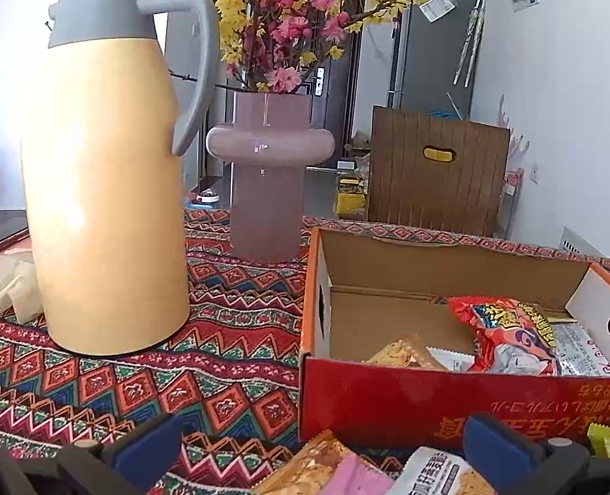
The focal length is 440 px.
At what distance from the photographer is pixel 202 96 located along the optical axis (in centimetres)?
29.5

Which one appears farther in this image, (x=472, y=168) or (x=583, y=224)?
(x=583, y=224)

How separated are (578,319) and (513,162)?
186.8cm

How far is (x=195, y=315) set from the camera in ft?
1.319

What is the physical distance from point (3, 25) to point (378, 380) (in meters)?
3.532

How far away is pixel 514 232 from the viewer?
1.996 meters

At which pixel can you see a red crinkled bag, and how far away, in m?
[508,331], 0.346 m

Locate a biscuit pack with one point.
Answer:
(404, 354)

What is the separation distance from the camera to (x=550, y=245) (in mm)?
1606

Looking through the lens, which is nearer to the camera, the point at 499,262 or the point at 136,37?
the point at 136,37

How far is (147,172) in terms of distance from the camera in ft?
0.998

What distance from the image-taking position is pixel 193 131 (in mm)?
308

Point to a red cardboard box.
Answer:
[496, 408]

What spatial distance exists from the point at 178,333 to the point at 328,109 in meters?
4.498

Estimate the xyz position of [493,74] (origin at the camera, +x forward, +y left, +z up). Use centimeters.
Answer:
(240.4, -112.6, 109.6)

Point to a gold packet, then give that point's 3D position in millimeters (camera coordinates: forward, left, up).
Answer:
(306, 473), at (212, 0, -118)

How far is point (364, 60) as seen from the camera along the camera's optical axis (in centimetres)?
442.8

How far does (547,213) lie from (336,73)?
3.374 m

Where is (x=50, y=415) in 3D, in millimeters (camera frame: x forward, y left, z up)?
(258, 181, -111)

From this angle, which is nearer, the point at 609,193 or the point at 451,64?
the point at 609,193

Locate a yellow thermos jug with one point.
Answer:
(110,179)

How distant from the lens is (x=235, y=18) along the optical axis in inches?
15.51

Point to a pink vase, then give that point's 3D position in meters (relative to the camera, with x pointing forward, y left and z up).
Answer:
[267, 173], at (0.495, 0.042, 0.083)
